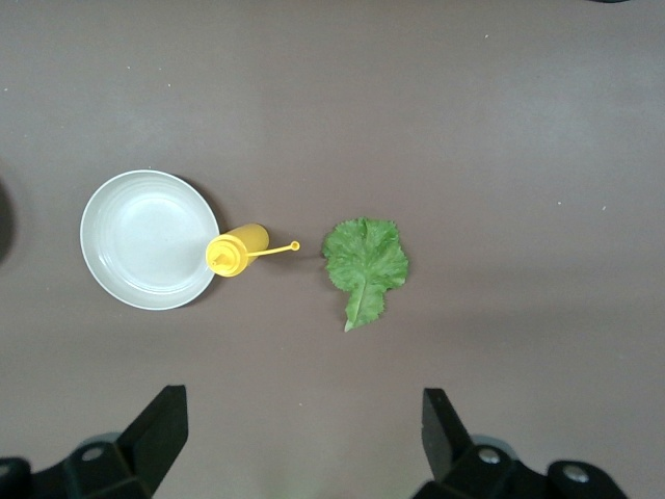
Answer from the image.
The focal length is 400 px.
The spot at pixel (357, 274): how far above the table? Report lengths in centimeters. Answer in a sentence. Its height is 1.8 centimetres.
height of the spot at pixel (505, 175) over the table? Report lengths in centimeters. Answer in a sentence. It's 0.0 centimetres up.
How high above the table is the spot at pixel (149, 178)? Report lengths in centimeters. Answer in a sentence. Its height is 1.8 centimetres.
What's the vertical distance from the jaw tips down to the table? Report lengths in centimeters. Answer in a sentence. The tips are 42.5 centimetres up.
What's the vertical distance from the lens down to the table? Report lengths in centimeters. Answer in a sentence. The camera is at 57.6 centimetres.
